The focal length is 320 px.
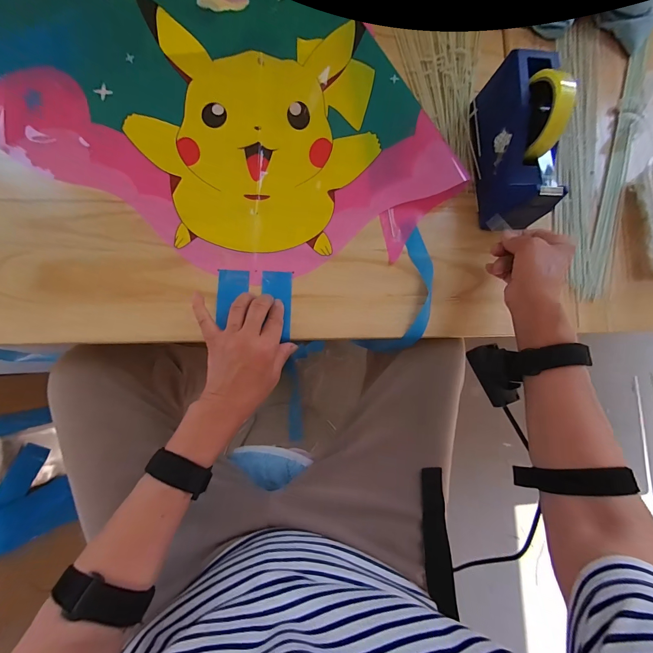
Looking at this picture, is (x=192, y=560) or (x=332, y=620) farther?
(x=192, y=560)

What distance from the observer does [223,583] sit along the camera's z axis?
302 mm

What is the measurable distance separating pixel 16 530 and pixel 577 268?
3.204ft

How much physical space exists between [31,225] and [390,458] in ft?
1.775

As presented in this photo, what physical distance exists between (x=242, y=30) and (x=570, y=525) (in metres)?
0.697

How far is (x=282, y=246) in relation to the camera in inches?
17.12

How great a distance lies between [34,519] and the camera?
53.9cm

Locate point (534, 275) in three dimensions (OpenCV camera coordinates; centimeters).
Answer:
(22.1, -5.4, 33.8)

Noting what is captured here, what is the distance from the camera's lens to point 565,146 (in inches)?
19.29

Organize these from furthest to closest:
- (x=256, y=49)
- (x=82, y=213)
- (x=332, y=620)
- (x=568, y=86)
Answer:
(x=256, y=49) > (x=82, y=213) > (x=568, y=86) > (x=332, y=620)

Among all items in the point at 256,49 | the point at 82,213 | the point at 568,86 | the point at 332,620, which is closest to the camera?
the point at 332,620

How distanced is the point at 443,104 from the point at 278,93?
24.6cm

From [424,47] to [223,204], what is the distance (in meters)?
0.391

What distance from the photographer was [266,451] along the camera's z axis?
0.487m

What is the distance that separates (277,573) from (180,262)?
0.370 m

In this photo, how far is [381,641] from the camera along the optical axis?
227mm

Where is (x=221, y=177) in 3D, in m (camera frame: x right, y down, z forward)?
(-0.144, -0.203, 0.435)

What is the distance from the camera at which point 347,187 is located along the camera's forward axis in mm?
454

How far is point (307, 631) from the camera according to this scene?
239mm

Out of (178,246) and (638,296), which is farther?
(638,296)

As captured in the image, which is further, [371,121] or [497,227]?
[371,121]

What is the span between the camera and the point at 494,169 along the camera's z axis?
0.441 meters

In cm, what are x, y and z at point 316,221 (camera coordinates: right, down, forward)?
(-1.4, -14.7, 44.7)
